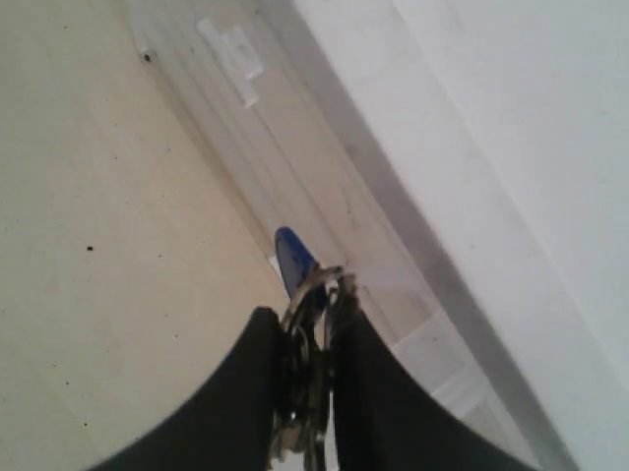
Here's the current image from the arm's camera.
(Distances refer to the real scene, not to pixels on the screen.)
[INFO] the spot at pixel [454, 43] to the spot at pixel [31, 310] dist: 287 millimetres
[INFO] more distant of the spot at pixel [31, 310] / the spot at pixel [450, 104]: the spot at pixel [31, 310]
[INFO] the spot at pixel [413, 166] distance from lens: 96 millimetres
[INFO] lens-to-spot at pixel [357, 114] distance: 96 millimetres
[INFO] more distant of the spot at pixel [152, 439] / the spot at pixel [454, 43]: the spot at pixel [454, 43]
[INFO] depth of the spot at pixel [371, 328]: 106 millimetres
